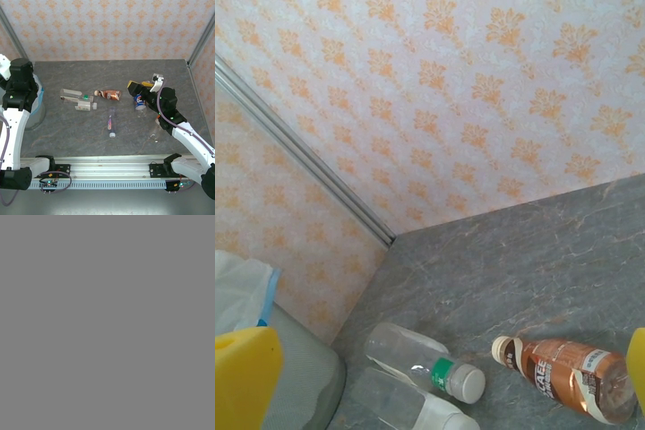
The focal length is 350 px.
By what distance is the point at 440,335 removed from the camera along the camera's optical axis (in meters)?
0.55

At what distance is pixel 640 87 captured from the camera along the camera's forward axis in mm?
432

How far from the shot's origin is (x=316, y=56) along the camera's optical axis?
2.108 feet

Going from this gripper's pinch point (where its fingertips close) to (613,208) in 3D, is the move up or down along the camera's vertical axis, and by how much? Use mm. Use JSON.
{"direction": "up", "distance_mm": 44}

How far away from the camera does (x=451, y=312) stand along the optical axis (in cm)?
56.9

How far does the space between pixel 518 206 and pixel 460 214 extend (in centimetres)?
15.4

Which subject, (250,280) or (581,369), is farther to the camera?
(250,280)

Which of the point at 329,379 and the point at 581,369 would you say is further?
the point at 329,379

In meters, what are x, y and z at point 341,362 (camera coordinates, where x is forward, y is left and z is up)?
(0.650, 0.160, -0.269)

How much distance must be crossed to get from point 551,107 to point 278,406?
0.60 m

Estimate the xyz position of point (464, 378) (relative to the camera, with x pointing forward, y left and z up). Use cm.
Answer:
(40.1, -4.0, -18.8)

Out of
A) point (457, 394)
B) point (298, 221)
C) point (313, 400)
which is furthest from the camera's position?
point (298, 221)

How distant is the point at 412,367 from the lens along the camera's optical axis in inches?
18.06

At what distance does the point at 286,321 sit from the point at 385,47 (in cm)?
47.9

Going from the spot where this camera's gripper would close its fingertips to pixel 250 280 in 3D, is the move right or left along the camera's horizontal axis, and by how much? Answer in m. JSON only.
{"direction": "left", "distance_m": 0.277}

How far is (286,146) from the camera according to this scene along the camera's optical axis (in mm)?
834

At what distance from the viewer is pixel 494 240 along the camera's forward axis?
24.92 inches

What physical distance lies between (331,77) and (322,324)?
1.776 feet

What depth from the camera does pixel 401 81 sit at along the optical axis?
0.60m

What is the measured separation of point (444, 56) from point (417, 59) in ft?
0.15

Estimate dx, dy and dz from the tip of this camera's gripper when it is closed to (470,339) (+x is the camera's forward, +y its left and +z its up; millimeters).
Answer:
(405, -52, -144)

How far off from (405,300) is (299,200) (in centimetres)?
36.8

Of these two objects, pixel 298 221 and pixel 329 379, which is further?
pixel 298 221

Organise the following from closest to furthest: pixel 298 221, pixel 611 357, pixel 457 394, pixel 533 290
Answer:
pixel 611 357 < pixel 457 394 < pixel 533 290 < pixel 298 221

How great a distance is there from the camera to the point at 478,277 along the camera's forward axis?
1.916ft

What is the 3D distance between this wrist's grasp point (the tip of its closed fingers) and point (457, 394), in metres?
0.36

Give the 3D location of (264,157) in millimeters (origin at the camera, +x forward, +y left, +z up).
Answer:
(812, 372, 131)
